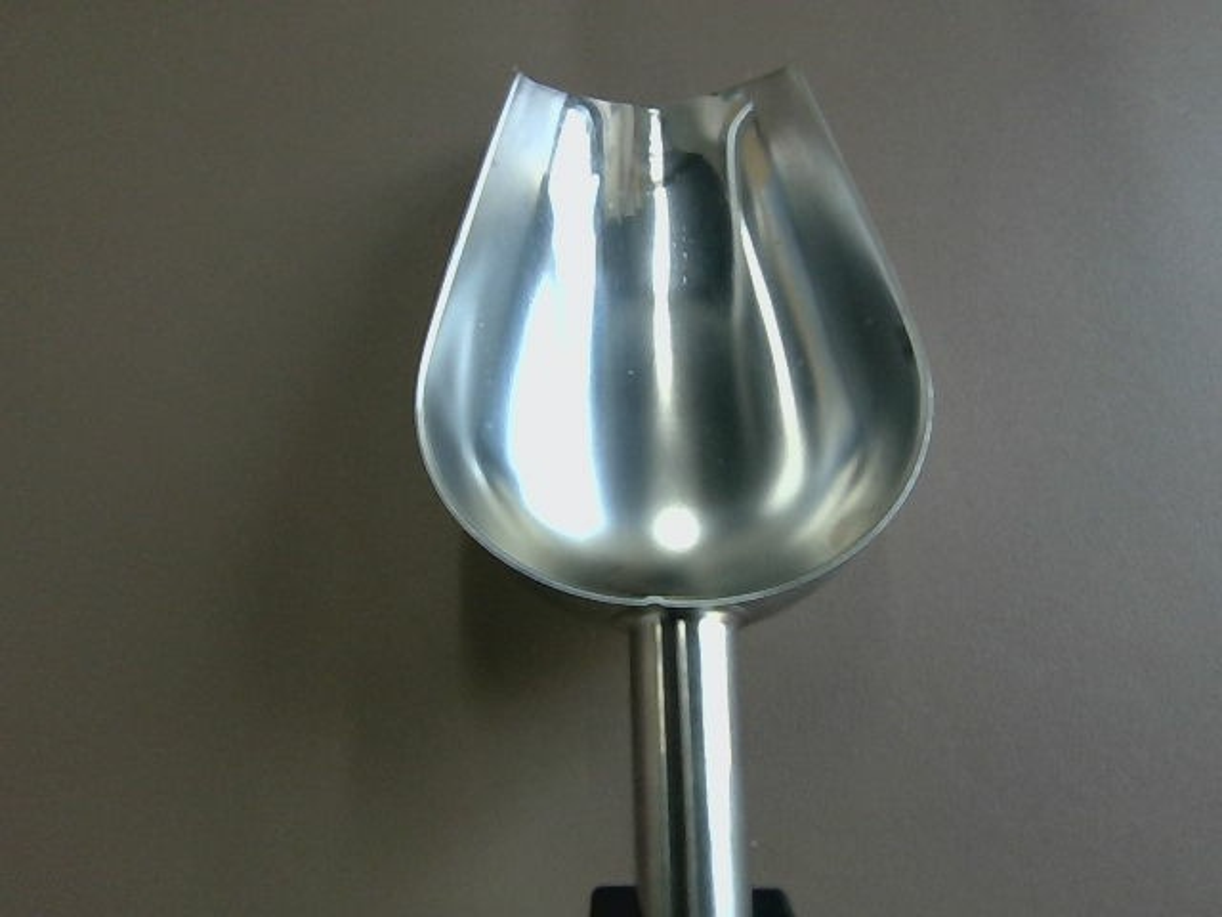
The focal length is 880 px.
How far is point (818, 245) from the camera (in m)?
0.166
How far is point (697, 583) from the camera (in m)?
0.143
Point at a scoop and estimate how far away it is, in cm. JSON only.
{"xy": [676, 392], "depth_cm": 16.3}
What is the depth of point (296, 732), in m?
0.196
